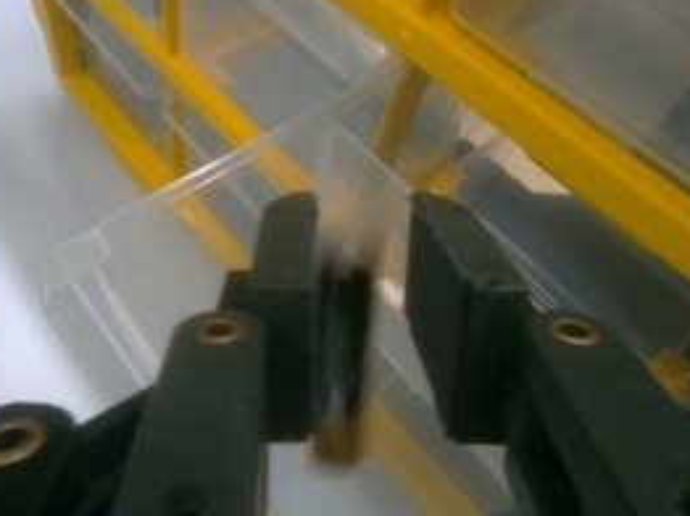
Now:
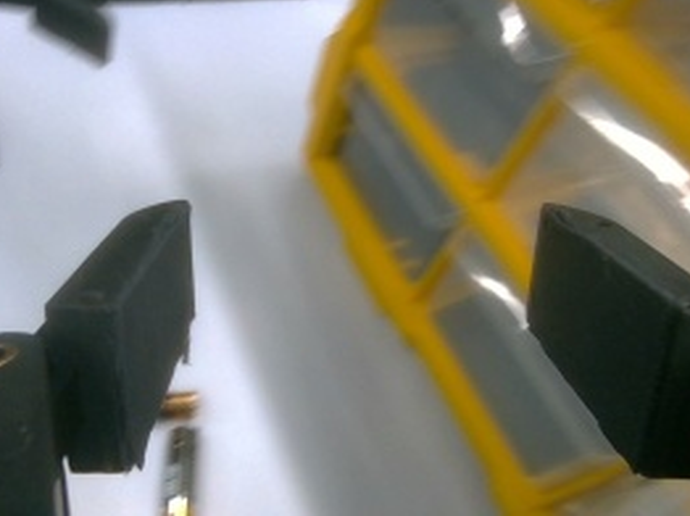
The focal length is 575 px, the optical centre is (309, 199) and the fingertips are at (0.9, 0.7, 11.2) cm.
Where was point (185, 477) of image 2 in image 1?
out of view
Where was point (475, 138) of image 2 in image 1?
out of view
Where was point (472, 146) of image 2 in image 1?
[148, 6]
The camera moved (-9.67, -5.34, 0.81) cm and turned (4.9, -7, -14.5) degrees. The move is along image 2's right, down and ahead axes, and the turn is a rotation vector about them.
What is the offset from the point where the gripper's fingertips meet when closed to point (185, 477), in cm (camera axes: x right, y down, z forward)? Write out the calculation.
Match in image 1: out of view, so can't triangulate
Depth ≈ 26.7 cm
Right of the camera = (x - centre x) × depth / focal length = (185 - 309) × 26.7 / 575 = -5.8 cm
Down from the camera = (y - centre y) × depth / focal length = (477 - 199) × 26.7 / 575 = 12.9 cm
Offset = (right, down, depth) - fingertips = (-5.8, 12.9, 26.7) - (0.9, 0.7, 11.2) = (-6.7, 12.2, 15.5) cm
Between the fingers? no
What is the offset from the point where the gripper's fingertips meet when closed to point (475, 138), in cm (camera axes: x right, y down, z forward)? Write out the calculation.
Match in image 1: out of view, so can't triangulate
Depth ≈ 27.1 cm
Right of the camera = (x - centre x) × depth / focal length = (475 - 309) × 27.1 / 575 = 7.8 cm
Down from the camera = (y - centre y) × depth / focal length = (138 - 199) × 27.1 / 575 = -2.9 cm
Offset = (right, down, depth) - fingertips = (7.8, -2.9, 27.1) - (0.9, 0.7, 11.2) = (6.9, -3.6, 15.9) cm
Between the fingers? no
